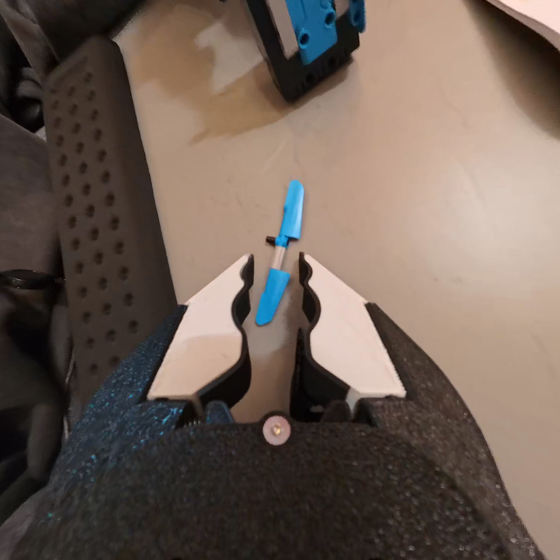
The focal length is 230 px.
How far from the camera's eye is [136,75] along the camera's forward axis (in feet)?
0.746

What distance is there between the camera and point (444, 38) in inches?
5.68

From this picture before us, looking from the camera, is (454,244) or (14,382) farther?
(14,382)

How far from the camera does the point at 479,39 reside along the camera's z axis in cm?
13.8

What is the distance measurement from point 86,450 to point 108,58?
12.64 inches

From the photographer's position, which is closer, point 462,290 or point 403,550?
point 403,550

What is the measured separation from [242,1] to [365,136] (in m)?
0.098

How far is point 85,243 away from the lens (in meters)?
0.199

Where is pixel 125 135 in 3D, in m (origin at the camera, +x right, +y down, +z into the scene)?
(-0.136, -0.127, 0.207)

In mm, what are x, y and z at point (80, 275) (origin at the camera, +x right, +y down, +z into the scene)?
(-168, -4, 198)

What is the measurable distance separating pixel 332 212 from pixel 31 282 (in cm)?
28.9

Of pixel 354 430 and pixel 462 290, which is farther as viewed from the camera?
pixel 462 290

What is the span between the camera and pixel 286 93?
0.161 m

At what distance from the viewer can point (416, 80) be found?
14.8 centimetres

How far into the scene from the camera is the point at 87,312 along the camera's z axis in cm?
19.2

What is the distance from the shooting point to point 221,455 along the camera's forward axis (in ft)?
0.156

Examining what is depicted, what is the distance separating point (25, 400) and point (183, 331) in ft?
0.803
